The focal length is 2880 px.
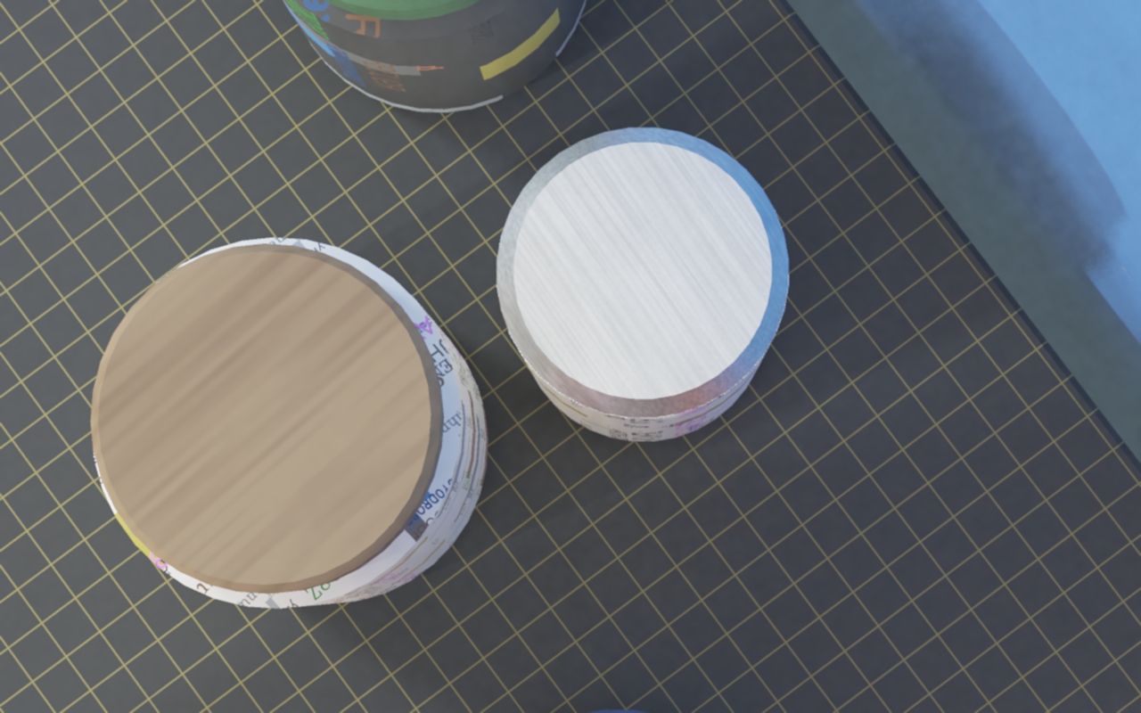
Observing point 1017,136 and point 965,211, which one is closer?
point 1017,136

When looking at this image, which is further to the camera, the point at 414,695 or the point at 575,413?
the point at 414,695

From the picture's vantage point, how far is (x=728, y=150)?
770 mm

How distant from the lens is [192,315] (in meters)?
0.634

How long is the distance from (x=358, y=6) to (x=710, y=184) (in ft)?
0.290

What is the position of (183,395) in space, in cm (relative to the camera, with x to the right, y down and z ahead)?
(-8.5, 0.9, 63.2)

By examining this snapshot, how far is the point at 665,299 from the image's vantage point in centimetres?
64.5

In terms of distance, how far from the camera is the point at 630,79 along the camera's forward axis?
772 mm

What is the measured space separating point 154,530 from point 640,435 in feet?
0.484

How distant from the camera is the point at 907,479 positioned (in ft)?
2.501

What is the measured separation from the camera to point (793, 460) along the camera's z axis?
30.05 inches

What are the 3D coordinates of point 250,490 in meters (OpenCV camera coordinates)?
(-0.070, 0.029, 0.630)

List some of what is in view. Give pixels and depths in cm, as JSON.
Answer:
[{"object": "can", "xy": [643, 282], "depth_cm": 64.5}]

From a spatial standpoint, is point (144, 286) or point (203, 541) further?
point (144, 286)

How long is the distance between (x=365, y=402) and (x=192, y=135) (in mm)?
169

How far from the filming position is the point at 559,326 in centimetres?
64.5

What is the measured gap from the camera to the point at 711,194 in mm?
647

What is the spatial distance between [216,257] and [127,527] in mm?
62
